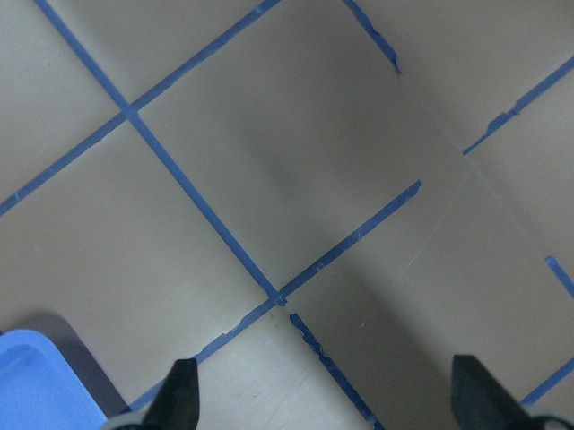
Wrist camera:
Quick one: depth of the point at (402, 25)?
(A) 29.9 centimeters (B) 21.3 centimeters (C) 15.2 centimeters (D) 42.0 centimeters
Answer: (D)
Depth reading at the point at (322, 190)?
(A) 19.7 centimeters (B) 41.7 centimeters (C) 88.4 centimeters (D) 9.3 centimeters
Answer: (B)
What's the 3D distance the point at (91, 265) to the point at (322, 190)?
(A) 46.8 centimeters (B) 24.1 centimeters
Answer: (B)
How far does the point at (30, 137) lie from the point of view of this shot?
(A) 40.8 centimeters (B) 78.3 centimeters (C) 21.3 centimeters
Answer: (A)
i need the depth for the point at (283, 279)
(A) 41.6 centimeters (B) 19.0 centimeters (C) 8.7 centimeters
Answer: (A)
